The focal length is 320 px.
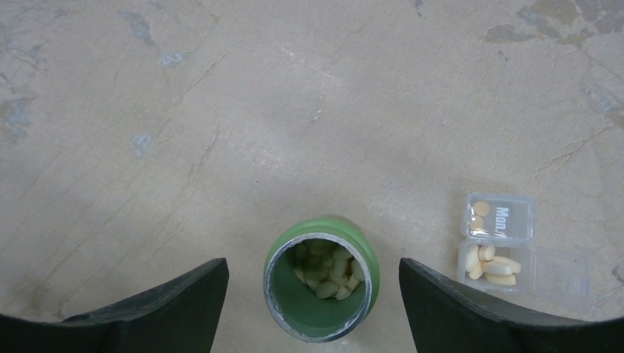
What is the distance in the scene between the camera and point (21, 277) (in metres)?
0.243

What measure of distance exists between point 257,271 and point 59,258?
15.6 cm

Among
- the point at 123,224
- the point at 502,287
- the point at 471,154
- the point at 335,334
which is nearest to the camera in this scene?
the point at 335,334

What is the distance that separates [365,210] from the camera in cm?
22.2

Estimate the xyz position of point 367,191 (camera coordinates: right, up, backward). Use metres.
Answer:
(0.035, -0.008, -0.223)

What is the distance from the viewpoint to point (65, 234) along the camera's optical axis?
0.797 ft

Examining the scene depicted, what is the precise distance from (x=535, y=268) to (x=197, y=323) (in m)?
0.210

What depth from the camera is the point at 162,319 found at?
82mm

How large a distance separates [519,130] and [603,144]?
0.177 feet

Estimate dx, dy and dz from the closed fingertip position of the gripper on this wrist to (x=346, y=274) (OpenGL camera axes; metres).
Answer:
(0.020, -0.021, -0.046)

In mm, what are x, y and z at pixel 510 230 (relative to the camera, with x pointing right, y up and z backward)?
(116, -30, -190)

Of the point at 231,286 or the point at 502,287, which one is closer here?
the point at 502,287

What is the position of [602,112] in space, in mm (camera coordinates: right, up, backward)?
(192, 46, -212)

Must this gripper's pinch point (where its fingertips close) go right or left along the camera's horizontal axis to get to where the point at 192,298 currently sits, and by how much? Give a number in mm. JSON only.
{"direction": "left", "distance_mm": 38}

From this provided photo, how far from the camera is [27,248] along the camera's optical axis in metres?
0.245

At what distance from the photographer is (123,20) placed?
0.834ft

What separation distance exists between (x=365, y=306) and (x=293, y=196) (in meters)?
0.119

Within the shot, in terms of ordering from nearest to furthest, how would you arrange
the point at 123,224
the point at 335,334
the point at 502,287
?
1. the point at 335,334
2. the point at 502,287
3. the point at 123,224

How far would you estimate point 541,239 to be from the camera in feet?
0.686

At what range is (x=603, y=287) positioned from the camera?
20.3 centimetres

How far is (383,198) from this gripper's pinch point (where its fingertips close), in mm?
93

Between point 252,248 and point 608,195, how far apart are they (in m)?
0.241

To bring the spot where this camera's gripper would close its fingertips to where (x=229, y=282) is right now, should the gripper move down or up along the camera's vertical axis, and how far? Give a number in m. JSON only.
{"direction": "down", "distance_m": 0.037}

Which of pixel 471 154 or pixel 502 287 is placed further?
pixel 471 154

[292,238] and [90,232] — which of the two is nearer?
[292,238]

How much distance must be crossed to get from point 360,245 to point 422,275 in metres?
0.028

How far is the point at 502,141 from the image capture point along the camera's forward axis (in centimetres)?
21.7
